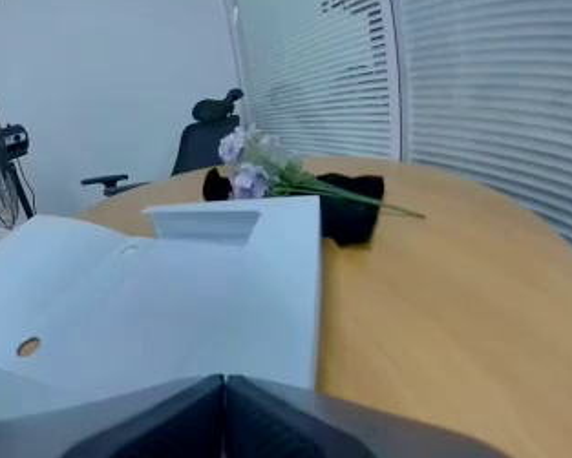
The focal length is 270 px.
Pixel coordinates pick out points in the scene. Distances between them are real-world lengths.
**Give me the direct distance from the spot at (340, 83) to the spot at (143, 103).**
47.6 inches

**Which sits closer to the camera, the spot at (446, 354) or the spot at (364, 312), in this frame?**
The spot at (446, 354)

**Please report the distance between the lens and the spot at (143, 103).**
56.1 inches

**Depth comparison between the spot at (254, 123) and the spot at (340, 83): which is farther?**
The spot at (254, 123)

